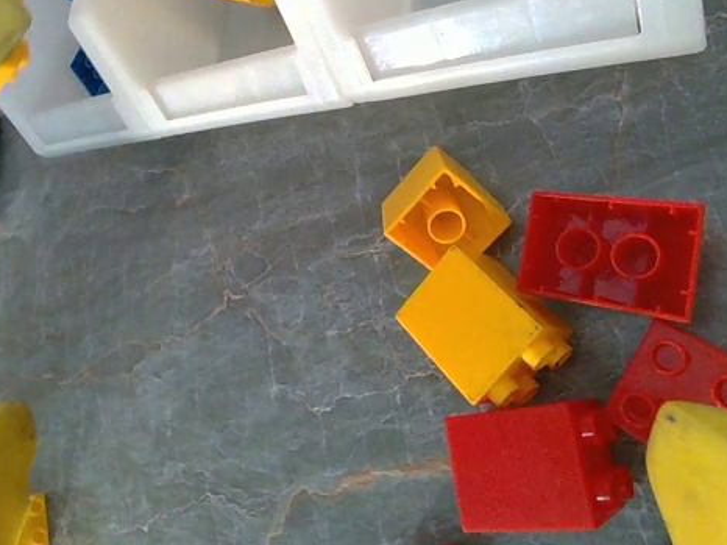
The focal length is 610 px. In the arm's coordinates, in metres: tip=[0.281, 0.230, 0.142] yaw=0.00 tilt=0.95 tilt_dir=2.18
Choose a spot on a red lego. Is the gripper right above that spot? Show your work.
Red lego: at (534, 469)
Going straight down, the gripper lands at: (561, 408)
Error right in the image: about -0.009 m
Error up in the image: about -0.016 m
Image right, in the arm's axes = (cos(yaw), sin(yaw)) = (cos(0.00), sin(0.00)) = (1.000, 0.000)
Image up, in the arm's axes = (-sin(yaw), cos(yaw)) = (0.000, 1.000)
Move = error right * image right + error up * image up = -0.009 * (1.000, 0.000) + (-0.016) * (0.000, 1.000) = (-0.009, -0.016) m
New position = tip + move = (0.281, 0.230) + (-0.009, -0.016) = (0.272, 0.214) m
Distance to move = sqrt((-0.009)^2 + (-0.016)^2) = 0.018 m
Lined up (within 0.02 m)? 0.018 < 0.02, so yes
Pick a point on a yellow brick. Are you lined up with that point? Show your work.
Yellow brick: at (485, 333)
Going straight down, the gripper lands at: (561, 408)
Error right in the image: about -0.020 m
Error up in the image: about 0.021 m
Image right, in the arm's axes = (cos(yaw), sin(yaw)) = (cos(0.00), sin(0.00)) = (1.000, 0.000)
Image up, in the arm's axes = (-sin(yaw), cos(yaw)) = (0.000, 1.000)
Move = error right * image right + error up * image up = -0.020 * (1.000, 0.000) + 0.021 * (0.000, 1.000) = (-0.020, 0.021) m
New position = tip + move = (0.281, 0.230) + (-0.020, 0.021) = (0.261, 0.251) m
Distance to move = sqrt((-0.020)^2 + 0.021^2) = 0.029 m
Lined up (within 0.02 m)? 0.029 >= 0.02, so no
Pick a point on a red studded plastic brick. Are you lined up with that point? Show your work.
Red studded plastic brick: at (613, 253)
Going straight down, the gripper lands at: (561, 408)
Error right in the image: about 0.016 m
Error up in the image: about 0.042 m
Image right, in the arm's axes = (cos(yaw), sin(yaw)) = (cos(0.00), sin(0.00)) = (1.000, 0.000)
Image up, in the arm's axes = (-sin(yaw), cos(yaw)) = (0.000, 1.000)
Move = error right * image right + error up * image up = 0.016 * (1.000, 0.000) + 0.042 * (0.000, 1.000) = (0.016, 0.042) m
New position = tip + move = (0.281, 0.230) + (0.016, 0.042) = (0.297, 0.272) m
Distance to move = sqrt(0.016^2 + 0.042^2) = 0.045 m
Lined up (within 0.02 m)? 0.045 >= 0.02, so no
